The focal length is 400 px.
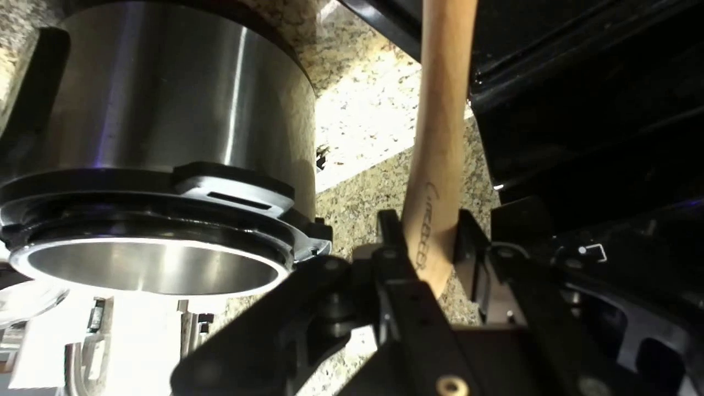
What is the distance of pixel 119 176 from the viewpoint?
0.761ft

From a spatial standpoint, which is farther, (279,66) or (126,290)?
(126,290)

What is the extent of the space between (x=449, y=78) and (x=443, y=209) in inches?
2.00

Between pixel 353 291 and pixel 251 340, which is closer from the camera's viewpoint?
pixel 251 340

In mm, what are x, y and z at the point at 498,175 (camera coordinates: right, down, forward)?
(124, -20, 348)

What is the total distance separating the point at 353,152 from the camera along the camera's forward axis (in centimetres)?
57.2

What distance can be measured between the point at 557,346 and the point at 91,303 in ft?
5.075

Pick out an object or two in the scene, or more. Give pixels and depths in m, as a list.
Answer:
- spatula [441,131]: 0.155 m

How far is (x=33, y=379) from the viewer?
1133 mm

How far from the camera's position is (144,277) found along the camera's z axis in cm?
38.8

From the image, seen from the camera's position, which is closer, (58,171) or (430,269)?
(430,269)

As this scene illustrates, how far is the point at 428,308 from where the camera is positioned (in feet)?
0.308

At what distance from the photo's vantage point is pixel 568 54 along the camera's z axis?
12.25 inches

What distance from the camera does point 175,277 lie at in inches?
15.73

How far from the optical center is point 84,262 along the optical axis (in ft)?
1.140

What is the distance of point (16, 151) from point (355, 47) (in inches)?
10.98

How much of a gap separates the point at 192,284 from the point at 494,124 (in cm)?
32.8

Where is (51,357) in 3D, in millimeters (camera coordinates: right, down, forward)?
(-882, 463, 1177)
